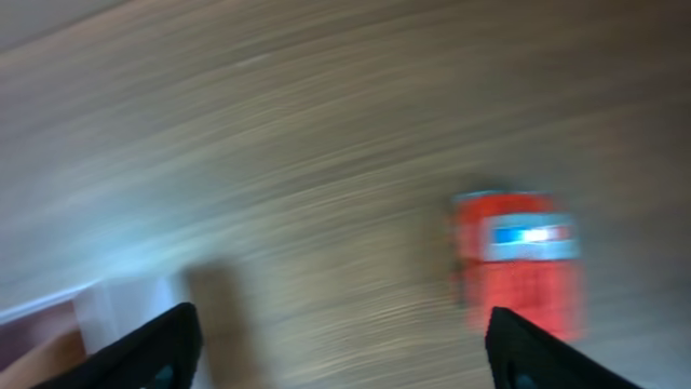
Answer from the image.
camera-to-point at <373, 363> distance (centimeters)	28.0
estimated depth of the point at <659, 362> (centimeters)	25.8
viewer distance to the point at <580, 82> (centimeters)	28.7
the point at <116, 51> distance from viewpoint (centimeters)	33.7
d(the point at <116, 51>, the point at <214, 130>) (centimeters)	13.3
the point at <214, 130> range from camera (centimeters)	31.7
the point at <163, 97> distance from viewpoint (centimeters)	32.6
